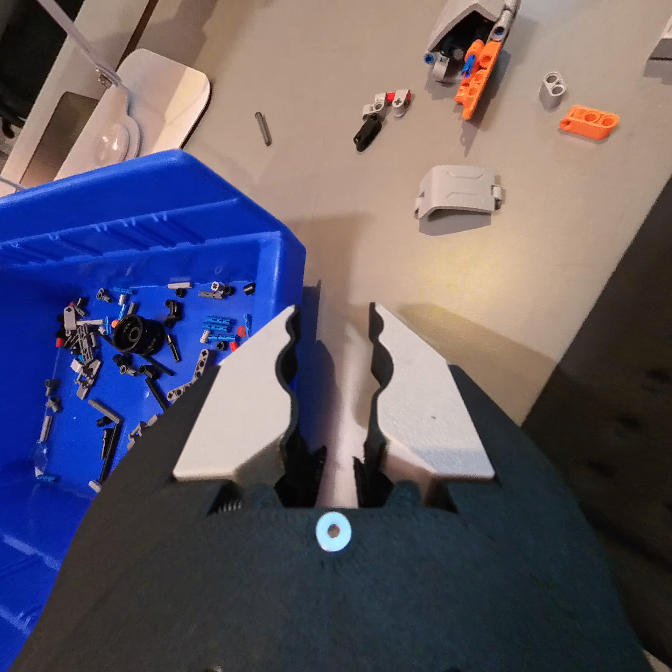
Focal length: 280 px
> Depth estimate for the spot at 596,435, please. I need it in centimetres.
11.6 centimetres
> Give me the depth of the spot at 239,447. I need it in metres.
0.068 metres
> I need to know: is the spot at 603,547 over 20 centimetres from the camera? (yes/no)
no
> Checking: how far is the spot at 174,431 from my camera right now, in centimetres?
7.1 centimetres
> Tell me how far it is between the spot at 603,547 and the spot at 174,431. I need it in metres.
0.160 metres
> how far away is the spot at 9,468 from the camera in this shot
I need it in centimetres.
25.0 centimetres
